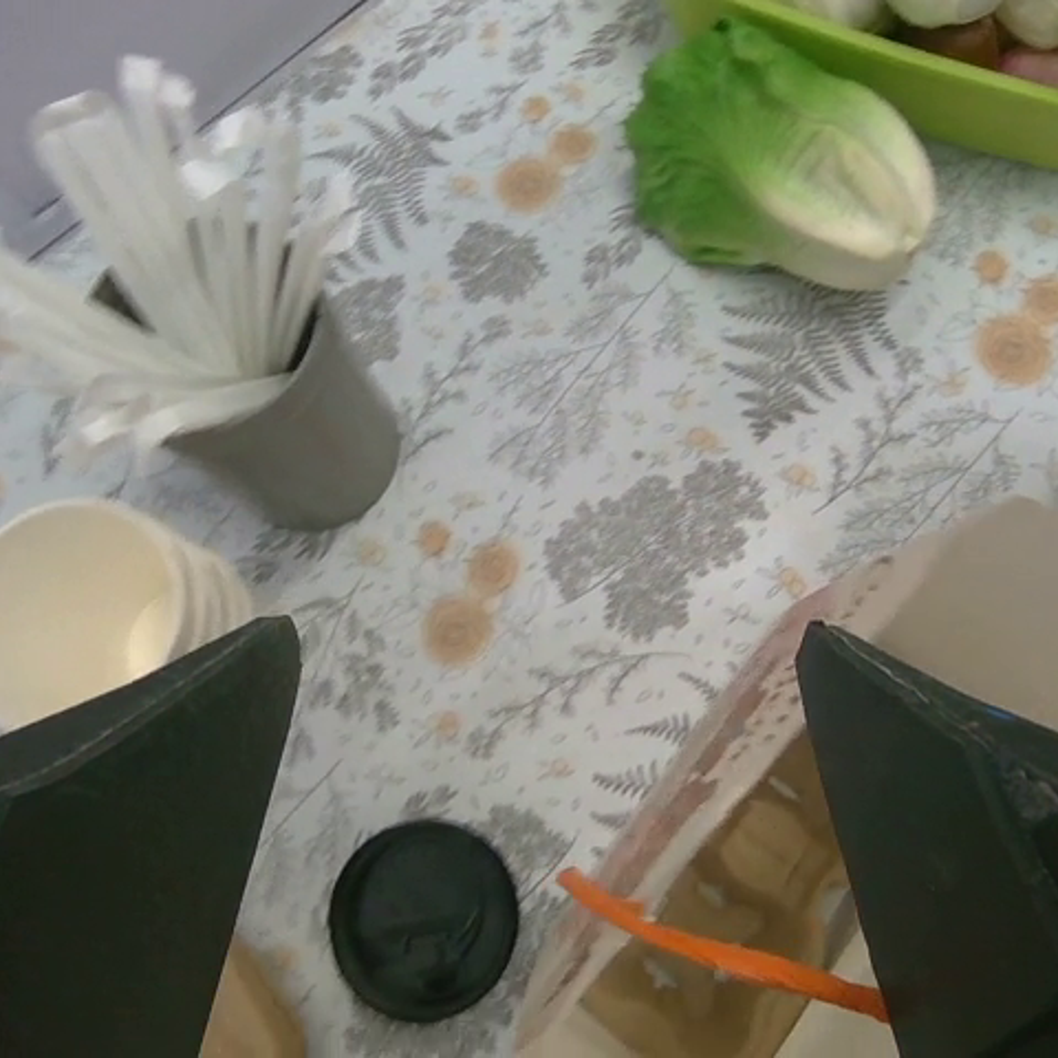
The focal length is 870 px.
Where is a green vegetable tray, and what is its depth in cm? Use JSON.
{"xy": [962, 104], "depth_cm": 48.9}
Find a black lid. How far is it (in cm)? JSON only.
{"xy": [424, 913], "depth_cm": 43.0}
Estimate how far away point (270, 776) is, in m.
0.139
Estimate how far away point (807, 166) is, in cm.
45.4
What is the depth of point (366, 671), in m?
0.482
